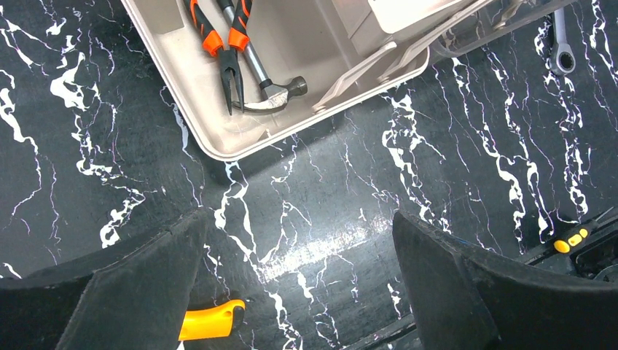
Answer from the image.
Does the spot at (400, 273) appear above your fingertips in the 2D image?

no

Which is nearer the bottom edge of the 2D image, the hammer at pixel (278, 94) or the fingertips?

the fingertips

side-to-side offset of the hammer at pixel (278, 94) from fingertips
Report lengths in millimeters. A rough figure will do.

left: 24

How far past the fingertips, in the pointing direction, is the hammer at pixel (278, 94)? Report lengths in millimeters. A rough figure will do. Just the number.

198

